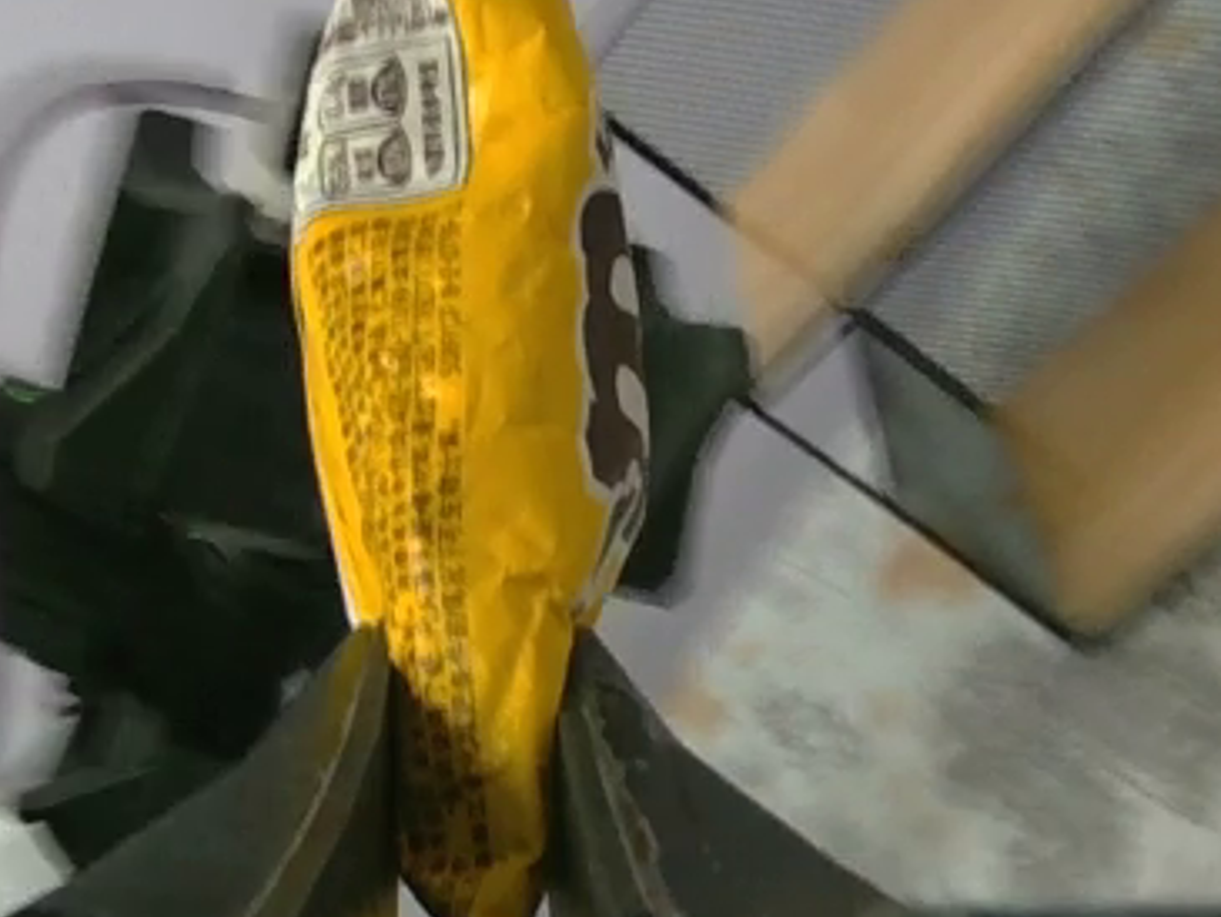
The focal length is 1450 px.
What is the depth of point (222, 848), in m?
0.086
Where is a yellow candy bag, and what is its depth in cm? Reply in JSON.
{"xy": [463, 282], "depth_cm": 13.0}
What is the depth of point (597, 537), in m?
0.131
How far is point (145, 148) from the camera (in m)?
0.321
